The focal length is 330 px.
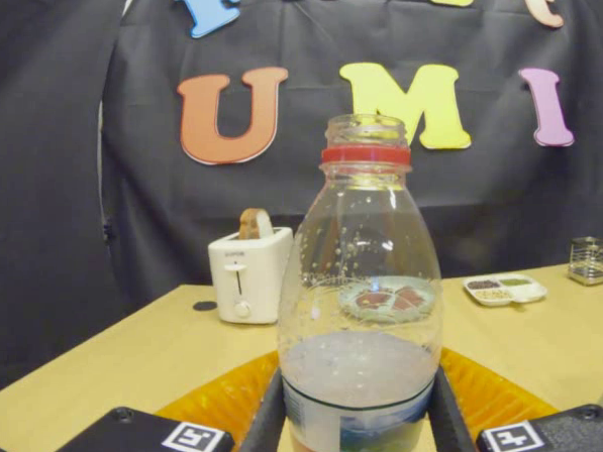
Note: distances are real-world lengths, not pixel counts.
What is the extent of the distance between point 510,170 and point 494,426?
888 mm

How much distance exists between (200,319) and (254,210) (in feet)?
0.85

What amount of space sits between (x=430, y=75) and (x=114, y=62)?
3.252ft

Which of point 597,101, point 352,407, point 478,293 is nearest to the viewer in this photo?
point 352,407

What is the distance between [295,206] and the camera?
82.0cm

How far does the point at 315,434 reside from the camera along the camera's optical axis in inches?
3.85

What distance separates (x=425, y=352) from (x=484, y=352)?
0.35 meters

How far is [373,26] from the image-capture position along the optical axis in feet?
2.63

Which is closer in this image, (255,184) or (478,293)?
(478,293)

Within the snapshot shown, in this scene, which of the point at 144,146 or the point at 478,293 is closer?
the point at 478,293

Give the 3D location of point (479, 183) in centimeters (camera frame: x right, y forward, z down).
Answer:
(45.8, 76.6, -13.1)

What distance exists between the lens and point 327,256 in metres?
0.10

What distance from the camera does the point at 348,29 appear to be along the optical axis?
807 millimetres

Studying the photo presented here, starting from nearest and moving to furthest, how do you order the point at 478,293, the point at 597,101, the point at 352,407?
the point at 352,407, the point at 478,293, the point at 597,101

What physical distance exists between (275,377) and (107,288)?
91.0 centimetres

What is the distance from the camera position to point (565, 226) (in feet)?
2.44

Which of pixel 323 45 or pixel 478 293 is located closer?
pixel 478 293

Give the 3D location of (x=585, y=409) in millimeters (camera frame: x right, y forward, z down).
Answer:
(78, 53, 62)

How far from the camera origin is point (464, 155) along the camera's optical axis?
0.77 m

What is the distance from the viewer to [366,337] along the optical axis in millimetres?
93

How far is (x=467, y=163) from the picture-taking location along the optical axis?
2.533 ft

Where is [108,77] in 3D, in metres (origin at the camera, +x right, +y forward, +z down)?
(-0.647, 0.826, -0.534)

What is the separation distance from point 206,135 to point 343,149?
32.79 inches
